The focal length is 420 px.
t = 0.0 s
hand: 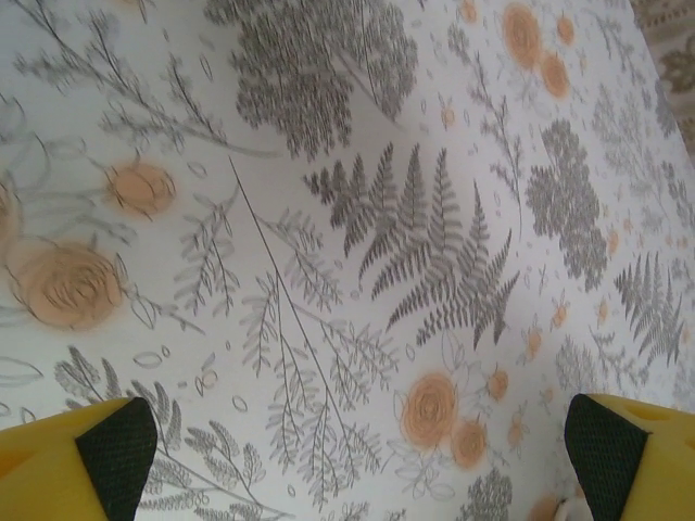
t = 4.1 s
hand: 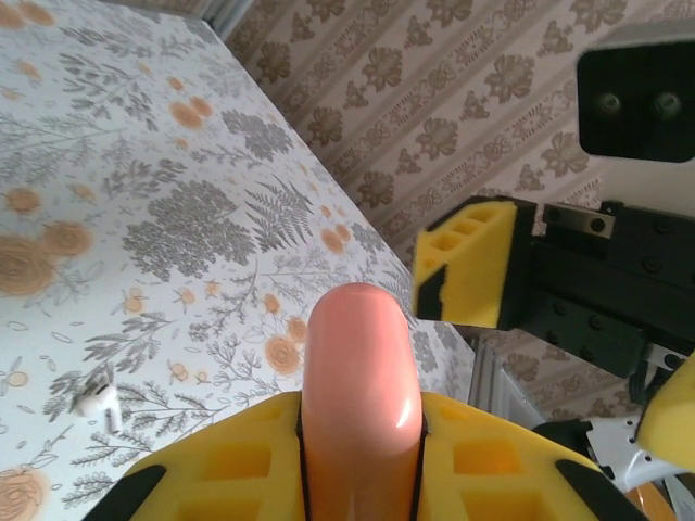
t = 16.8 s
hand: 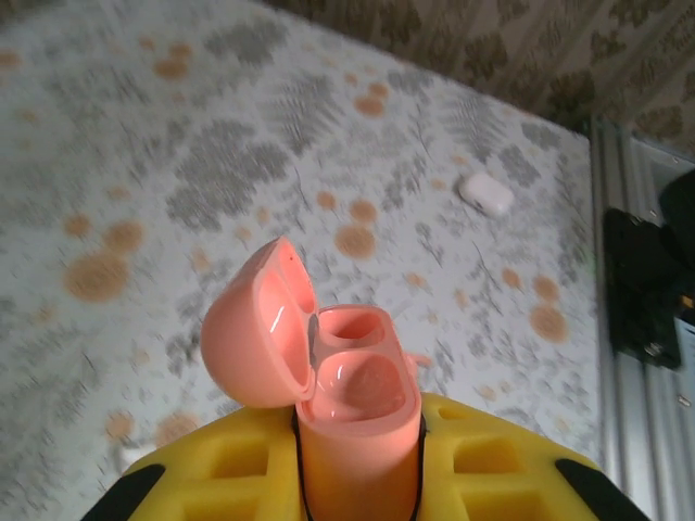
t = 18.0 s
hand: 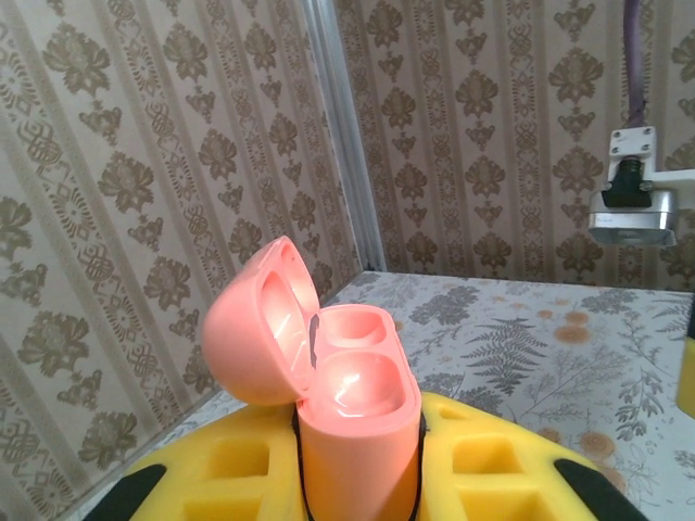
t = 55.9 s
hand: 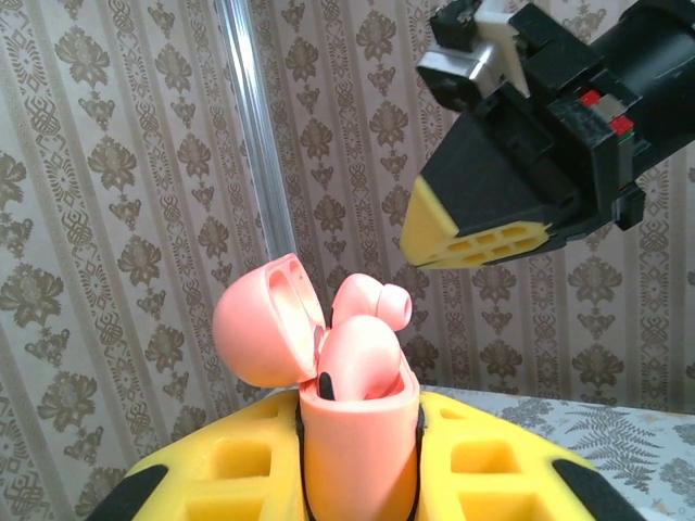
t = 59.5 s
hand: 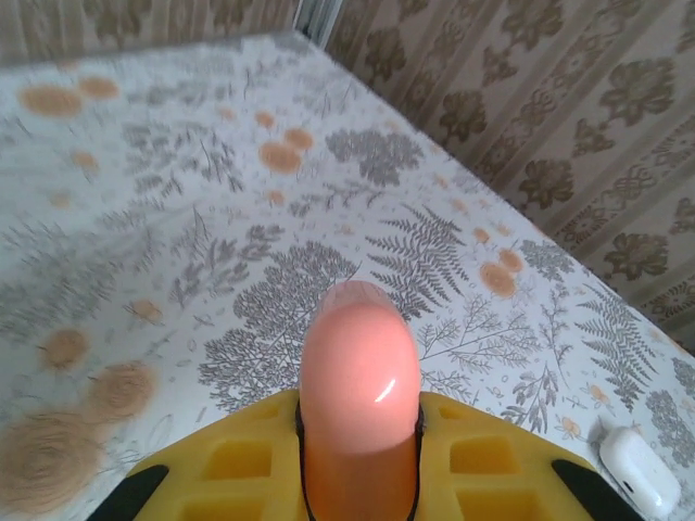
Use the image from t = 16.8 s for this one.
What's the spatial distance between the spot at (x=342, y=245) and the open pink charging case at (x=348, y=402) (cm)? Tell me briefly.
About 32.7 cm, straight-line.

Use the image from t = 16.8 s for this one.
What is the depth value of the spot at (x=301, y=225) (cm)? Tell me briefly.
It's roughly 40.5 cm from the lens.

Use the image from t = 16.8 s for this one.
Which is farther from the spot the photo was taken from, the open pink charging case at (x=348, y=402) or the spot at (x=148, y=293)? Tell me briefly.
The spot at (x=148, y=293), by depth.

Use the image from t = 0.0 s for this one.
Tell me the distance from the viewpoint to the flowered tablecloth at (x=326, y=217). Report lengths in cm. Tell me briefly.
About 18.9 cm.

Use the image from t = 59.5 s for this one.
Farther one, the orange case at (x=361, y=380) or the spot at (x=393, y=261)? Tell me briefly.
The spot at (x=393, y=261) is farther.

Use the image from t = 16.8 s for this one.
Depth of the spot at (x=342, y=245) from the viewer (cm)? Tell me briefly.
I'd estimate 40.2 cm.

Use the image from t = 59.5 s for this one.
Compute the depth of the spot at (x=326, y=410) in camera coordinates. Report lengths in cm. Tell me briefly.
Estimated at 6.6 cm.

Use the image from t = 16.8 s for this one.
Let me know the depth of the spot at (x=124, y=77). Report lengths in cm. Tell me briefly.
46.3 cm, roughly.

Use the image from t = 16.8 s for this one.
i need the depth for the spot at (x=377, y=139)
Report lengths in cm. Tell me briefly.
Roughly 50.1 cm.

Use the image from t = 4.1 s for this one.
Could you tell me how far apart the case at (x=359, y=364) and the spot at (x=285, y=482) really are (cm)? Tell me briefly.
Just about 2.1 cm.

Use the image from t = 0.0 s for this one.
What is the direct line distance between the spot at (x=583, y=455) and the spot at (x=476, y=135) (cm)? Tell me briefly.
My estimate is 19.5 cm.

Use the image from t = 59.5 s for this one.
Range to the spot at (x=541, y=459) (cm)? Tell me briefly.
Roughly 6.7 cm.

